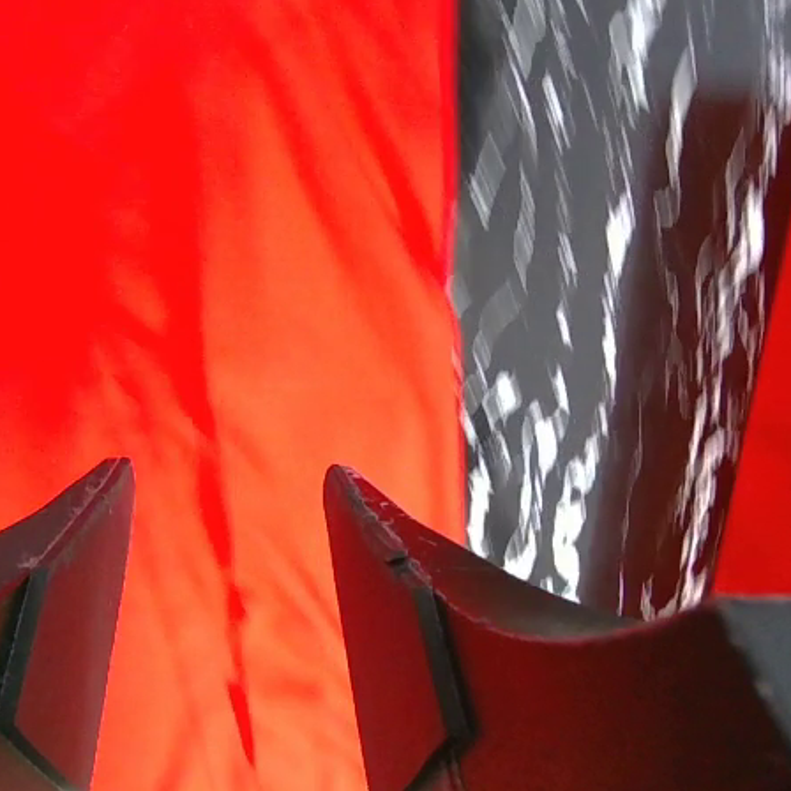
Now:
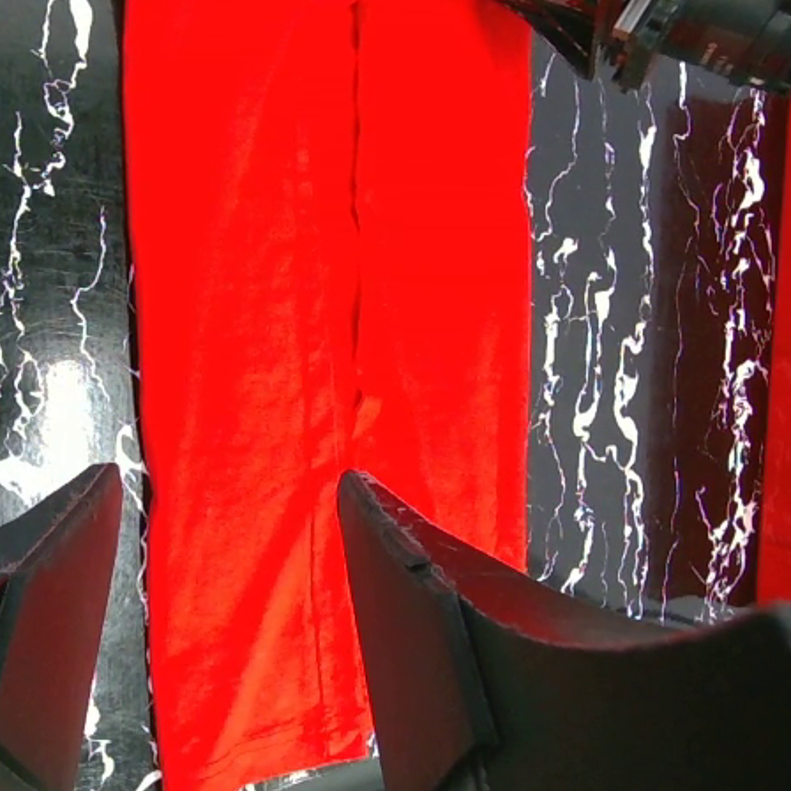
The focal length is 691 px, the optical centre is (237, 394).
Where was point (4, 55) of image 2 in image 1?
out of view
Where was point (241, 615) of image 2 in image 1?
out of view
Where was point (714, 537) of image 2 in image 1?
hidden
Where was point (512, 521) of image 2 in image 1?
hidden
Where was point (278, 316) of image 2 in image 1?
hidden
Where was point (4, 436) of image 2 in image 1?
out of view
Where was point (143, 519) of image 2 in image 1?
out of view
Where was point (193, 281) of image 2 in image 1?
out of view
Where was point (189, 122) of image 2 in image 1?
out of view
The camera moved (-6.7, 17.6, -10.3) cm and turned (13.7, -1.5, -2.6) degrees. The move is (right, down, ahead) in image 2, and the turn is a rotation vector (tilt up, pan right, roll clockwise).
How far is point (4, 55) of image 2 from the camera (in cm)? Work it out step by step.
Match in image 1: out of view, so can't triangulate
Depth by eye ≈ 26.9 cm
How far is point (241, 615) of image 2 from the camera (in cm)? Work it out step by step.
Match in image 1: out of view, so can't triangulate
Depth by eye ≈ 32.8 cm
